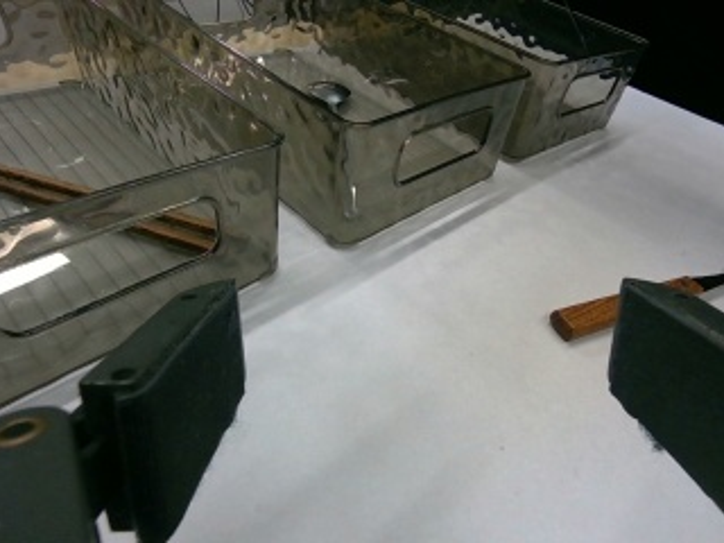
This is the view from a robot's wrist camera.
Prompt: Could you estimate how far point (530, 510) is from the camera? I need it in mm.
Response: Around 179 millimeters.

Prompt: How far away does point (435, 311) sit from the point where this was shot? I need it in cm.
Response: Point (435, 311) sits about 25.0 centimeters away.

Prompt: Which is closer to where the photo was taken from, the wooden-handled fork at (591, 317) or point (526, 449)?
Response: It's point (526, 449).

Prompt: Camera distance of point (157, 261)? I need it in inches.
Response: About 9.9 inches.

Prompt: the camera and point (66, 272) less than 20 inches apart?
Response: Yep.

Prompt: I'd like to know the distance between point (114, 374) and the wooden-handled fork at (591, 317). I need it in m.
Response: About 0.232 meters.

